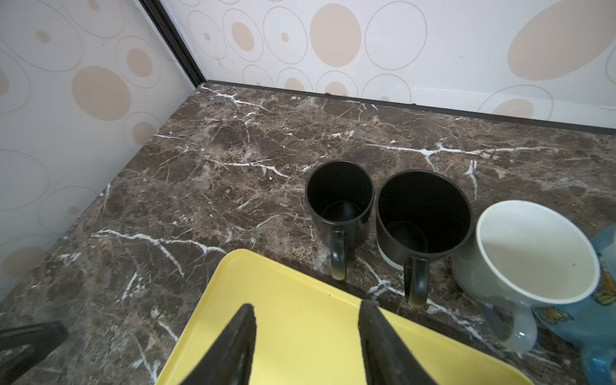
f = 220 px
Operator: Reading the image line by line, starting at the top like a page of text, which of the handle near [415, 266] or the black mug near [338, 186] comes earlier?
Robot: the black mug
Operator: When painting this scene from back to front, would the black mug near [338, 186] be painted before the handle near [415, 266]?
Robot: yes
Operator: If a wiper moved leftward across the whole photo, which would it pass later, the black mug near [338, 186] or the white mug near [527, 262]?
Robot: the black mug
Operator: Plotting raw top-origin pixel (x, y) centers on a standard y-up chart, which point sits nearer the chart's top, the black mug near [338, 186] or the white mug near [527, 262]?
Robot: the white mug
Operator: Wiping the photo from its right edge toward its left edge, which gets reached sooner, the white mug near [527, 262] or the handle near [415, 266]?
Robot: the white mug
Operator: When packing items in order from the camera's right side to its left side, would the gripper be packed after the black mug near [338, 186]?
Robot: yes
